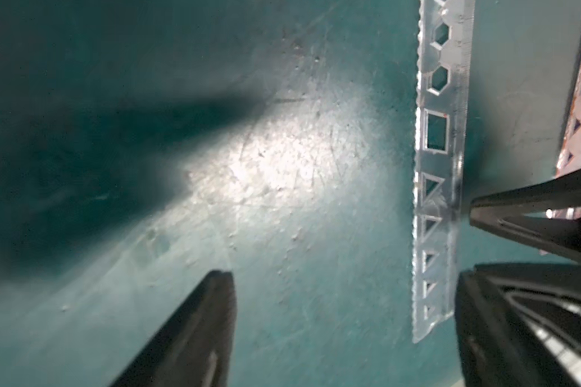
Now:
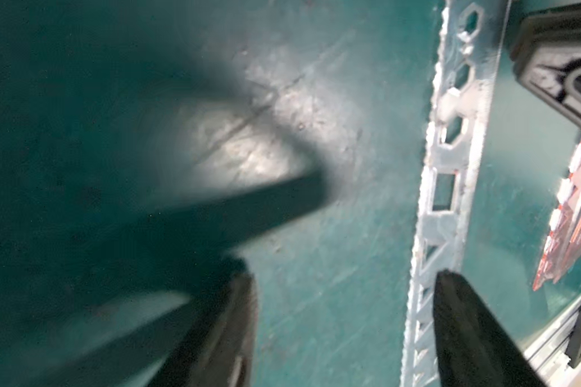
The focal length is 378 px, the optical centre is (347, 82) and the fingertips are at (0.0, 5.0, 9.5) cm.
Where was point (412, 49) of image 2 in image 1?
[399, 7]
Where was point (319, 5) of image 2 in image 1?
out of view
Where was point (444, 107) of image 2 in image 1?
[429, 57]
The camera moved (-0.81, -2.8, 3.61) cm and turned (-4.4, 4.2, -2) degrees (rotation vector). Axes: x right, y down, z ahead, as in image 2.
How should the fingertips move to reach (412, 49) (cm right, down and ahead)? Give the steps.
Match in image 1: (399, 7)
Lens distortion: small
With the camera's turn undone = (399, 7) rotated by (4.4, -4.2, 2) degrees = (375, -22)
Shift in y = -22 - 49 = -71 px
Pixels from centre = -22 - 82 = -104 px
Depth = (focal length · move down - pixels from centre · move ahead) / shift = (378 · (-2.8) - (-104) · 3.61) / (-71) = (-1058.4 - (-375.44)) / (-71) = -682.96 / (-71) = 9.6 cm
Right of the camera = (x - centre x) · depth / focal length = (412 - 347) · 9.6 / 378 = 1.7 cm
Down from the camera = (y - centre y) · depth / focal length = (49 - 82) · 9.6 / 378 = -0.8 cm
Offset = (right, down, depth) - fingertips = (1.7, -0.8, 9.6) - (0.0, 5.0, 9.5) = (1.7, -5.8, 0.1) cm
Between the fingers? no
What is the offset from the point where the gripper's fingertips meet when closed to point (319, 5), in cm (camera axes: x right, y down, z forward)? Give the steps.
Match in image 1: out of view, so can't triangulate
Estimated depth ≈ 8.4 cm
Right of the camera = (x - centre x) · depth / focal length = (319 - 347) · 8.4 / 378 = -0.6 cm
Down from the camera = (y - centre y) · depth / focal length = (5 - 82) · 8.4 / 378 = -1.7 cm
Offset = (right, down, depth) - fingertips = (-0.6, -1.7, 8.4) - (0.0, 5.0, 9.5) = (-0.6, -6.7, -1.1) cm
Between the fingers? no
